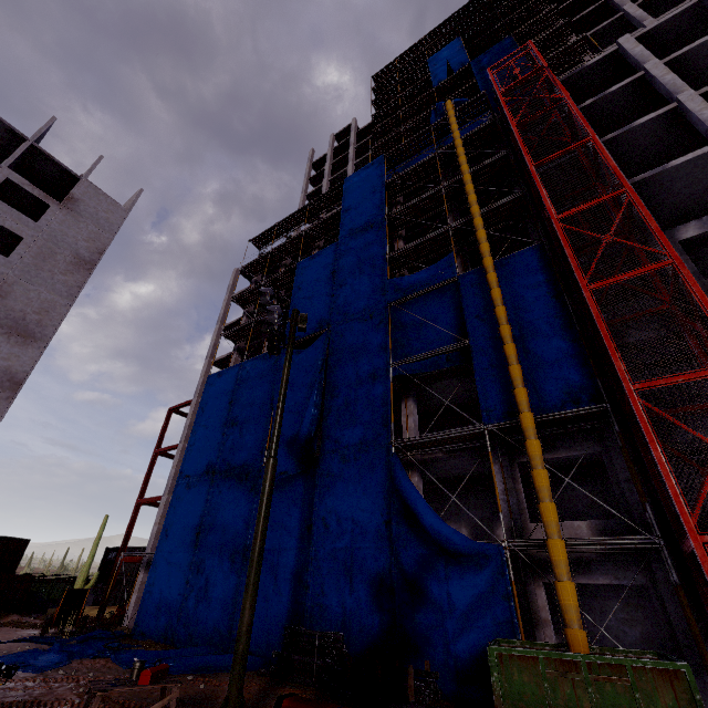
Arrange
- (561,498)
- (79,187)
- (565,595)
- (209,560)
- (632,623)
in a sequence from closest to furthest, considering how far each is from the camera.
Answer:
1. (565,595)
2. (632,623)
3. (561,498)
4. (209,560)
5. (79,187)

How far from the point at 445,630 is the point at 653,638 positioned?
803 cm

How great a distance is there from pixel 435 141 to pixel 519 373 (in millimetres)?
22680

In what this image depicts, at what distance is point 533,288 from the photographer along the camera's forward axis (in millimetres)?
15148

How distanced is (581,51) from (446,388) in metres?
31.6

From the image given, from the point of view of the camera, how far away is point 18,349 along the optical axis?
24.5 meters

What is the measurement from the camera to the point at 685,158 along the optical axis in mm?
16250

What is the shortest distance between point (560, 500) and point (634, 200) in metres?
12.7

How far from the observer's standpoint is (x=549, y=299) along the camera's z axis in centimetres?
1451

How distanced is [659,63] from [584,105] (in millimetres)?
3549

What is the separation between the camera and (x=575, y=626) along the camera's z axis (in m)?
8.49

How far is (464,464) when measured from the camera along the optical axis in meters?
16.1

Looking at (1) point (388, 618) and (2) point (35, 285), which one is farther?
(2) point (35, 285)

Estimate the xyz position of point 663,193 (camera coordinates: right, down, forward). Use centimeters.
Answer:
(1534, -799, 1756)

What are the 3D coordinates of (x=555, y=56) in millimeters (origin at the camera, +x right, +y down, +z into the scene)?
(16691, -24556, 29266)

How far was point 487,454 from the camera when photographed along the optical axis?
14977 millimetres

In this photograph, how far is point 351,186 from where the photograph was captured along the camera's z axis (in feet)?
95.6

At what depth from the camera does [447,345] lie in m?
16.3

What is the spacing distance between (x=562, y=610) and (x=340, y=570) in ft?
26.4

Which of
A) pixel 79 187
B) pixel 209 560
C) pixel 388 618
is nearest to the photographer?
pixel 388 618

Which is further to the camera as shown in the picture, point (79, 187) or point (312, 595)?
point (79, 187)

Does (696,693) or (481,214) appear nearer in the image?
(696,693)

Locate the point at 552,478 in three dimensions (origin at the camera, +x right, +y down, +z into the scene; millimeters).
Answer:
(9282, 5817, 16547)
